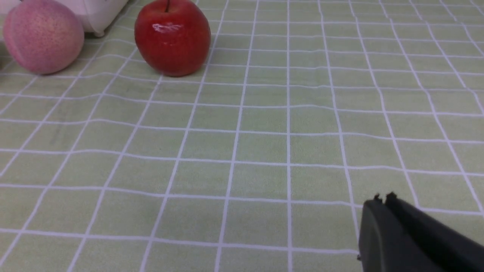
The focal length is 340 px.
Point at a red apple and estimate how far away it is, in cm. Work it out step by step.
Position in the image: (172, 27)
Endpoints: (134, 38), (210, 38)
Apparent size = 210 - 134 = 76 px
True size ≈ 7.9 cm
Distance = focal length × true size / apparent size = 340 × 7.9 / 76 = 35.3 cm
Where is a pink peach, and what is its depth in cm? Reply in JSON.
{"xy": [42, 25], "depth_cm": 35.5}
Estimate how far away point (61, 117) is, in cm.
34.0
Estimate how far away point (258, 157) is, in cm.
29.6
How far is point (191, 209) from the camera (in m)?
0.257
